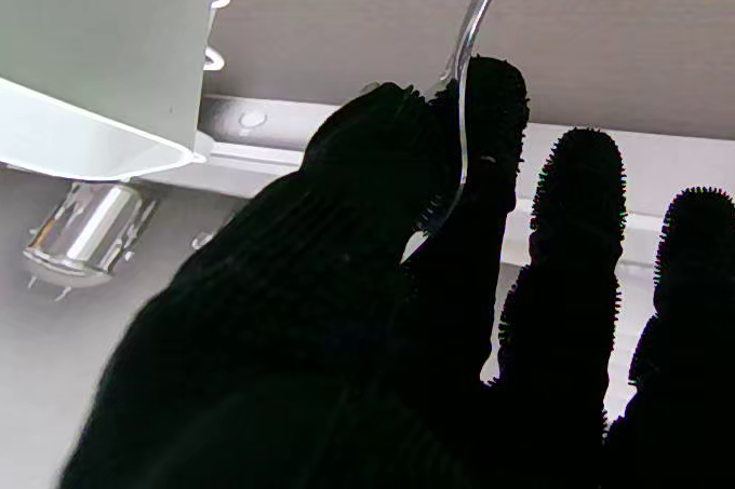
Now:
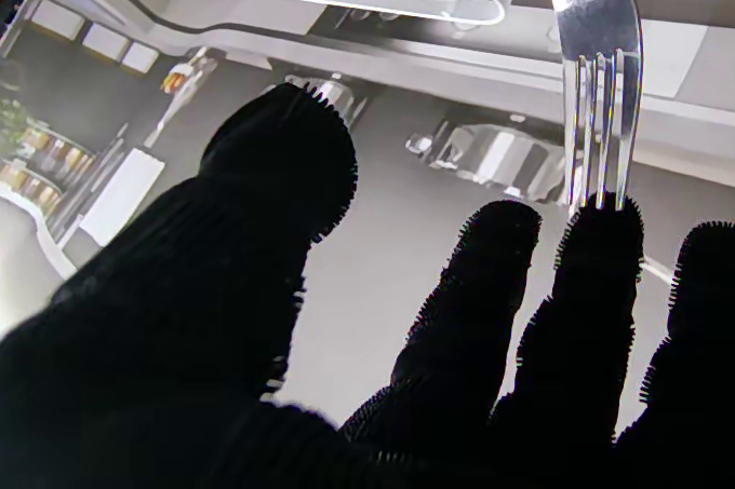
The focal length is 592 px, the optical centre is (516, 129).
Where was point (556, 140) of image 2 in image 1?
hidden
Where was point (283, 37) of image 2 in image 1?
hidden
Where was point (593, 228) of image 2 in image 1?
moved
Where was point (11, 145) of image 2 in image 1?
out of view
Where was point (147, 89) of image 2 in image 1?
out of view
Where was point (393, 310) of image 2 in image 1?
hidden
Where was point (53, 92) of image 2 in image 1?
out of view
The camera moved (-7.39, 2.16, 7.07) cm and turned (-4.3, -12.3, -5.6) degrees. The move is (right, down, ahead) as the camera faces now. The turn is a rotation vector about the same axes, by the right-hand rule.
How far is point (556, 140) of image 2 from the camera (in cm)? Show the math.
Same point in image 1: hidden, so can't triangulate
Depth by eye ≈ 38.3 cm
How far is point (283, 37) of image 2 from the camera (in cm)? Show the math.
Same point in image 1: hidden, so can't triangulate
Depth by eye ≈ 62.4 cm
